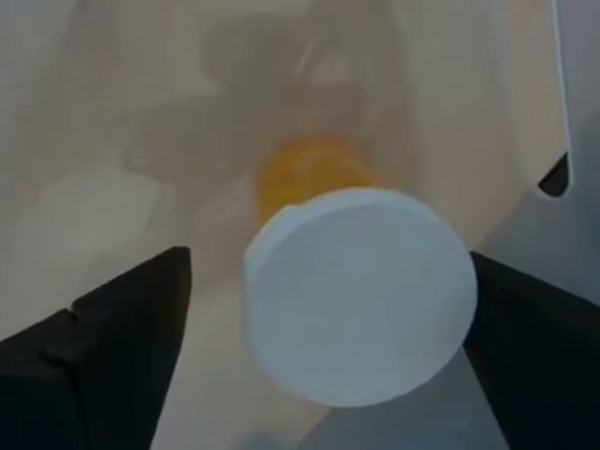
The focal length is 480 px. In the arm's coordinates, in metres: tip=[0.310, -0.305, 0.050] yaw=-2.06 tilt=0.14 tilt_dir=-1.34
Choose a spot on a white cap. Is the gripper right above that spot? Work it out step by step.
White cap: pixel (362, 279)
Where the gripper would land: (326, 273)
Offset right in the image ≈ 0.003 m
Offset up in the image ≈ 0.007 m
Image right, in the arm's axes = (cos(yaw), sin(yaw)) = (cos(-2.06), sin(-2.06)) = (-0.470, -0.883)
Image up, in the arm's axes = (-sin(yaw), cos(yaw)) = (0.883, -0.470)
Move = offset right × image right + offset up × image up = 0.003 × (-0.470, -0.883) + 0.007 × (0.883, -0.470) = (0.005, -0.006) m
New position = tip + move = (0.310, -0.305) + (0.005, -0.006) = (0.315, -0.311) m
Length of the move = √(0.005² + (-0.006)²) = 0.008 m
Lined up (within 0.02 m)? 0.008 < 0.02, so yes
